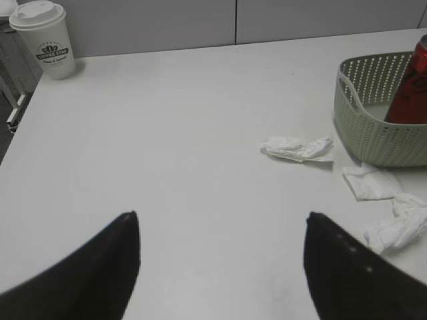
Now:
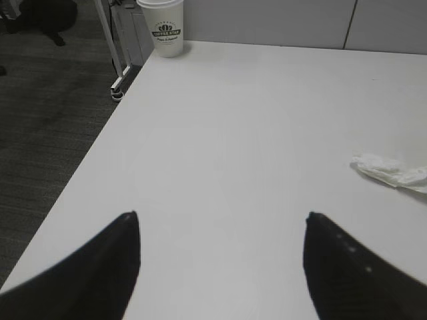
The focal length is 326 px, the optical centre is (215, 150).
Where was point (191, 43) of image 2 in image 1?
[84, 60]
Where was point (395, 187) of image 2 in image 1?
[301, 162]
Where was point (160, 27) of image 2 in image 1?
[44, 49]
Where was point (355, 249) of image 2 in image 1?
on the gripper
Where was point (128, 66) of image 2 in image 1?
[22, 94]
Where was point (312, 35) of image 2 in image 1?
[203, 35]
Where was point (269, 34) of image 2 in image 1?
[163, 40]
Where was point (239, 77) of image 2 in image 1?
[142, 87]
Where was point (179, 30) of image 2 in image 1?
[66, 49]
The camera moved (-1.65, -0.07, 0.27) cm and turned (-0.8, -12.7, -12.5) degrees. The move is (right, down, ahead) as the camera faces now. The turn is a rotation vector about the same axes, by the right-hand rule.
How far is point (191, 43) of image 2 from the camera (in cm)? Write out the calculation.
Same point in image 1: (84, 60)
Lens distortion: small
With the camera's turn undone = (84, 60) rotated by (0.8, 12.7, 12.5) degrees = (183, 43)
Shift in x = 183 - 191 = -8 px, too small to triangulate
Depth by eye ≈ 70.0 cm
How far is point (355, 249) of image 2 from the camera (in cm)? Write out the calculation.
Same point in image 1: it moves with the camera, so can't triangulate
Depth by eye ≈ 9.0 cm
